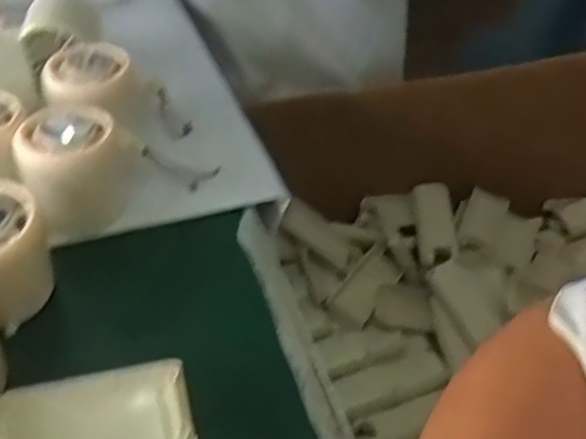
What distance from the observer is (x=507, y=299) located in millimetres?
706

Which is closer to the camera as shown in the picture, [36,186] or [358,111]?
[36,186]

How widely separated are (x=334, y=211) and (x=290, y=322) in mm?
573

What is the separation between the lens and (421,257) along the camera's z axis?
772 mm

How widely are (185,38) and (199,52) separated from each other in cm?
2.6

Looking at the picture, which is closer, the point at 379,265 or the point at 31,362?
the point at 31,362

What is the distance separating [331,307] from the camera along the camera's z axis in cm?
72.8

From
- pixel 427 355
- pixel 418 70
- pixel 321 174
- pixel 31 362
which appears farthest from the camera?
pixel 418 70

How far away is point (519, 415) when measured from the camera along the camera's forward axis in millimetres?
287

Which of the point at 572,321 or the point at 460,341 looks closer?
the point at 572,321

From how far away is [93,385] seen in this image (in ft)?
0.958

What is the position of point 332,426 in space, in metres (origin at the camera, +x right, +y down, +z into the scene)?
(0.018, 0.094, 0.315)

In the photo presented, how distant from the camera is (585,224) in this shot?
930mm

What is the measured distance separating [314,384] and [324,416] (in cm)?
1.7

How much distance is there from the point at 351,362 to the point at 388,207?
0.612ft

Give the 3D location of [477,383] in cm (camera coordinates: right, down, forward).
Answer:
(7.7, 6.9, 29.4)

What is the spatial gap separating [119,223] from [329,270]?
37.9 centimetres

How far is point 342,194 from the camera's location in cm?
89.5

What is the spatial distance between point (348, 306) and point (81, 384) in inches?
18.15

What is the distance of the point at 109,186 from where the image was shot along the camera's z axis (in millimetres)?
397

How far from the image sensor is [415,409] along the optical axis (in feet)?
2.164

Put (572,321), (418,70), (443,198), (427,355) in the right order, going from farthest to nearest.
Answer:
(418,70), (443,198), (427,355), (572,321)

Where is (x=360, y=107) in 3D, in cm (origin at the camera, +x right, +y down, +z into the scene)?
(7.3, -12.3, 75.9)
